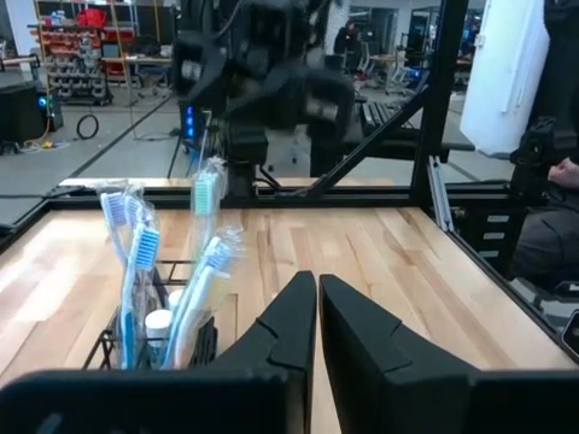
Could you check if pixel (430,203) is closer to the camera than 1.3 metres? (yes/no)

Yes.

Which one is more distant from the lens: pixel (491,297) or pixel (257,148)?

Pixel (257,148).

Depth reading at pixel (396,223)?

0.684 metres.

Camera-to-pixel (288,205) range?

0.716 metres.

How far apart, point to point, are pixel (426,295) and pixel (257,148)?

0.388 metres.

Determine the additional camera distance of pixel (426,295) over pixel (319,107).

0.119 metres.

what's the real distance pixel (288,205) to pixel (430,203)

0.263 metres.

